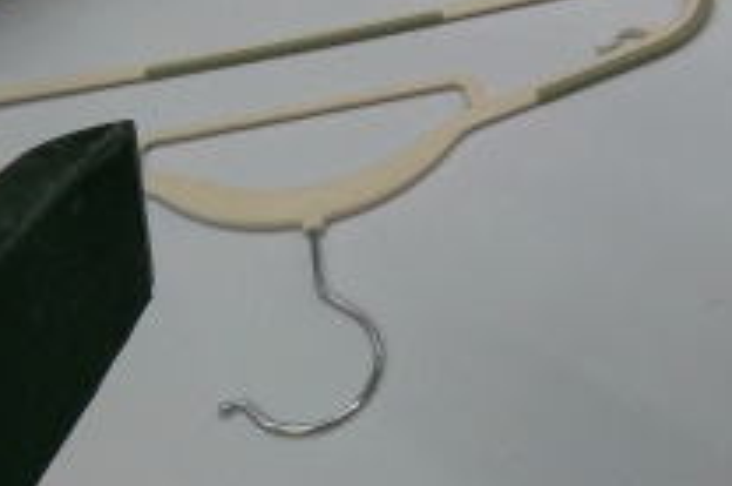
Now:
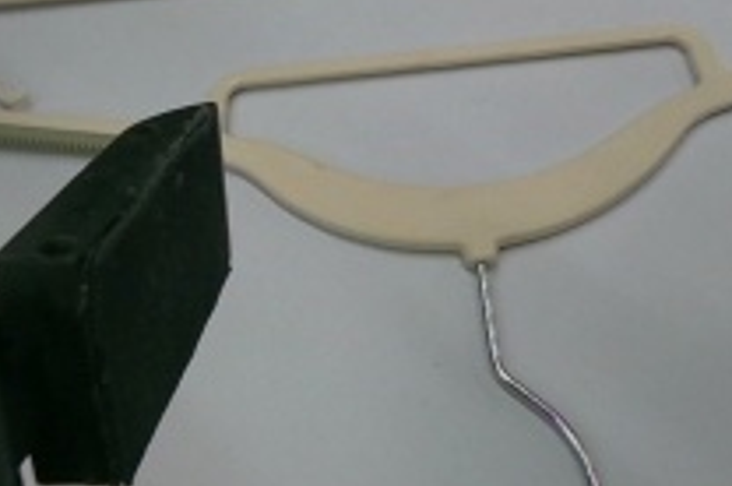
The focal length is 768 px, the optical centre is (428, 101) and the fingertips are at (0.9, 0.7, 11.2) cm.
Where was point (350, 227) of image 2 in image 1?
[223, 219]
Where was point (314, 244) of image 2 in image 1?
[200, 234]
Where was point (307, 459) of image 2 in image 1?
[192, 361]
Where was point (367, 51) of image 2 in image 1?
[243, 112]
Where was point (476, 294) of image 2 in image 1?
[310, 250]
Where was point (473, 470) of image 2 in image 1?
[303, 352]
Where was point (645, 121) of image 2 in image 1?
[431, 135]
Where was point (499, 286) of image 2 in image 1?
[326, 245]
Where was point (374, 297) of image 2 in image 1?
[241, 261]
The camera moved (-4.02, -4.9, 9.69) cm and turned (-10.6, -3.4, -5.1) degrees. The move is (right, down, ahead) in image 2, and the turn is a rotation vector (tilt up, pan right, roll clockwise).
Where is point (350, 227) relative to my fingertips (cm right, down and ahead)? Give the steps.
Match in image 1: (223, 219)
Lens distortion: small
Corrected for the turn = (223, 219) rotated by (10.6, 3.4, 5.1) degrees = (270, 59)
Shift in y = 59 - 227 = -168 px
Pixels from centre = 59 - 101 = -42 px
Depth = (focal length · move down - pixels from centre · move ahead) / shift = (768 · (-4.9) - (-42) · 9.69) / (-168) = (-3763.2 - (-406.98)) / (-168) = -3356.22 / (-168) = 20.0 cm
Right of the camera = (x - centre x) · depth / focal length = (350 - 428) · 20.0 / 768 = -2.0 cm
Down from the camera = (y - centre y) · depth / focal length = (227 - 101) · 20.0 / 768 = 3.3 cm
Offset = (right, down, depth) - fingertips = (-2.0, 3.3, 20.0) - (0.9, 0.7, 11.2) = (-2.9, 2.6, 8.8) cm
Would the fingertips close on that exact spot? no
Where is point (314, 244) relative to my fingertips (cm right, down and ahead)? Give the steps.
Match in image 1: (200, 234)
Lens distortion: small
Corrected for the turn = (200, 234) rotated by (10.6, 3.4, 5.1) degrees = (247, 72)
Shift in y = 72 - 244 = -172 px
Pixels from centre = 72 - 101 = -29 px
Depth = (focal length · move down - pixels from centre · move ahead) / shift = (768 · (-4.9) - (-29) · 9.69) / (-172) = (-3763.2 - (-281.01)) / (-172) = -3482.19 / (-172) = 20.2 cm
Right of the camera = (x - centre x) · depth / focal length = (314 - 428) · 20.2 / 768 = -3.0 cm
Down from the camera = (y - centre y) · depth / focal length = (244 - 101) · 20.2 / 768 = 3.8 cm
Offset = (right, down, depth) - fingertips = (-3.0, 3.8, 20.2) - (0.9, 0.7, 11.2) = (-3.9, 3.1, 9.0) cm
Would the fingertips close on that exact spot? no
